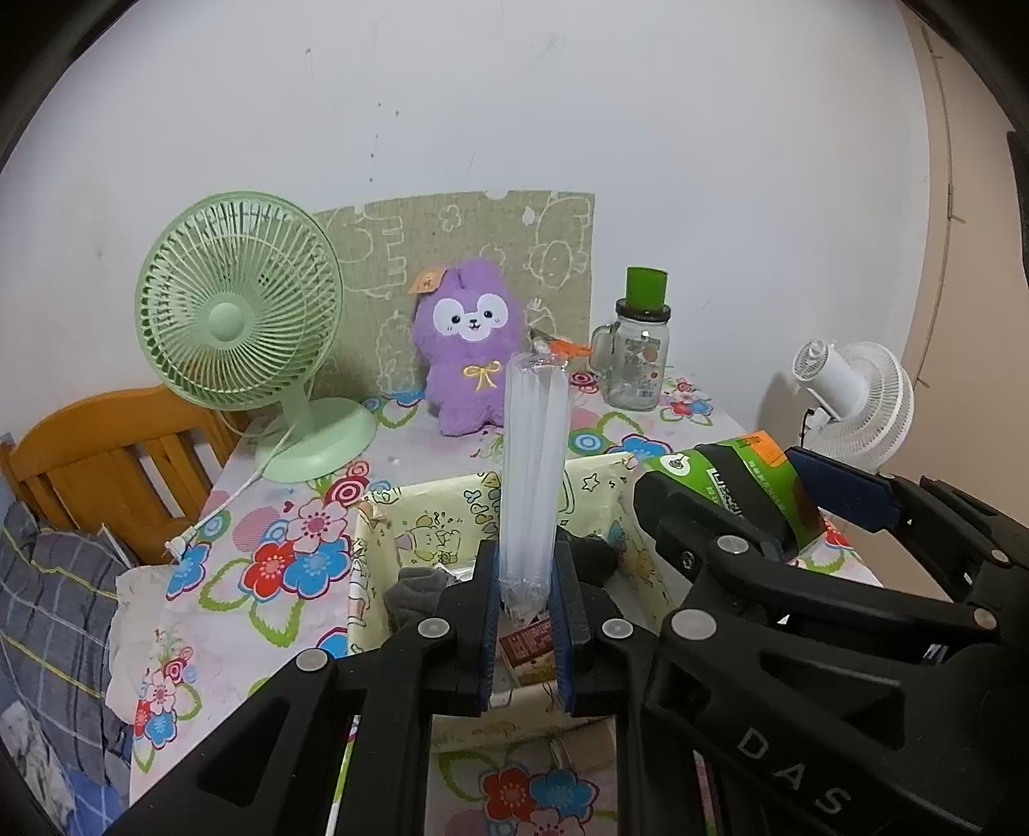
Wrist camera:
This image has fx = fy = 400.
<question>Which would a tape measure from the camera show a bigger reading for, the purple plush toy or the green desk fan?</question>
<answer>The purple plush toy.</answer>
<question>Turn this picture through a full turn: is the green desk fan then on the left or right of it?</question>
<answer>Left.</answer>
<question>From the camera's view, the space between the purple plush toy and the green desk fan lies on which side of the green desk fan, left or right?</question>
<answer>Right.</answer>
